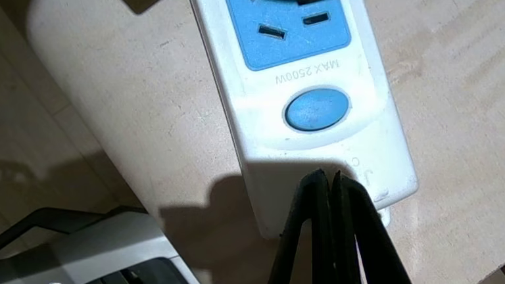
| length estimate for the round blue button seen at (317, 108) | 20mm. |
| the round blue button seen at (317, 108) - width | 12mm. |
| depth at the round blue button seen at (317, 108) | 132mm. |
